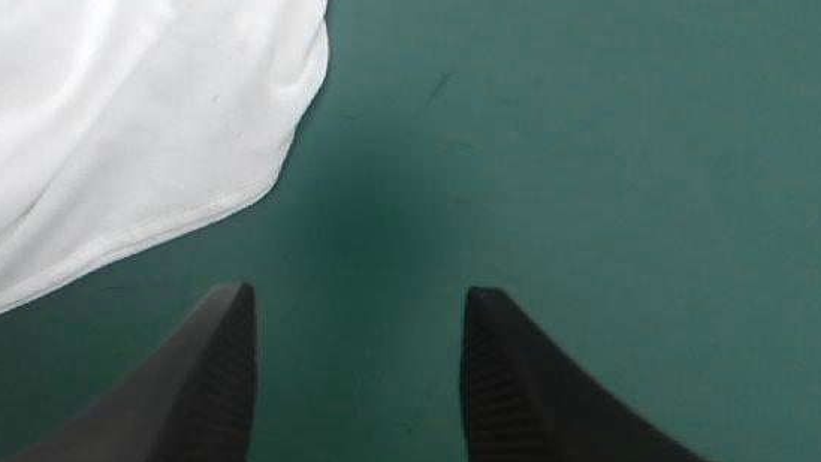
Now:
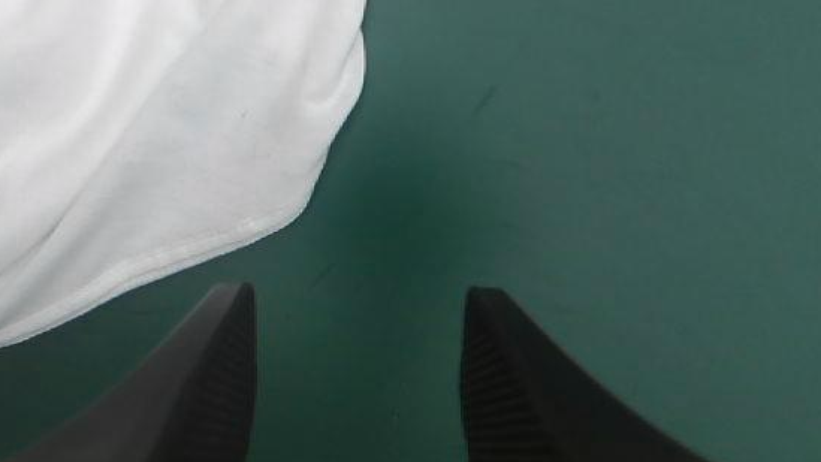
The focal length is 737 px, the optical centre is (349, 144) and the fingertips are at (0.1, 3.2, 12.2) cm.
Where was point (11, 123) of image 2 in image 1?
out of view
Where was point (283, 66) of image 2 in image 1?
[252, 52]
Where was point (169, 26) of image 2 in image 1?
[145, 14]
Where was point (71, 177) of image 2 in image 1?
[50, 154]
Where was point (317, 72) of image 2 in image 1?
[284, 58]
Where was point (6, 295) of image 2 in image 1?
out of view
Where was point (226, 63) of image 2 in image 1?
[199, 49]
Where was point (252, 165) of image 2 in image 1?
[223, 144]
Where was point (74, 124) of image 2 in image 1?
[53, 105]
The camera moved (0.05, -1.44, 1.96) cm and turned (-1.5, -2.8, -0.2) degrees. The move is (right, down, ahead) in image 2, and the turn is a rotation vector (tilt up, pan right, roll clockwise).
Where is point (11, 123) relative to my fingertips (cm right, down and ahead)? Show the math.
Match in image 1: out of view, so can't triangulate
Estimated depth ~ 24.1 cm
Right of the camera = (x - centre x) * depth / focal length = (11 - 349) * 24.1 / 737 = -11.1 cm
Down from the camera = (y - centre y) * depth / focal length = (123 - 144) * 24.1 / 737 = -0.7 cm
From the fingertips = (right, down, depth) - fingertips = (-11.1, -0.7, 24.1) - (0.1, 3.2, 12.2) = (-11.2, -3.9, 11.9) cm
Between the fingers? no
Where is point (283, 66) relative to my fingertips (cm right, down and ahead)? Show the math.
Match in image 1: (252, 52)
Lens distortion: small
Without the rotation = (252, 52) rotated by (1.5, 2.8, 0.2) degrees = (289, 33)
Disparity in y = 33 - 66 = -33 px
Pixels from centre = 33 - 144 = -111 px
Depth = (focal length * move down - pixels from centre * move ahead) / disparity = (737 * (-1.44) - (-111) * 1.96) / (-33) = (-1061.28 - (-217.56)) / (-33) = -843.72 / (-33) = 25.6 cm
Right of the camera = (x - centre x) * depth / focal length = (283 - 349) * 25.6 / 737 = -2.3 cm
Down from the camera = (y - centre y) * depth / focal length = (66 - 144) * 25.6 / 737 = -2.7 cm
From the fingertips = (right, down, depth) - fingertips = (-2.3, -2.7, 25.6) - (0.1, 3.2, 12.2) = (-2.4, -5.9, 13.4) cm
Between the fingers? no
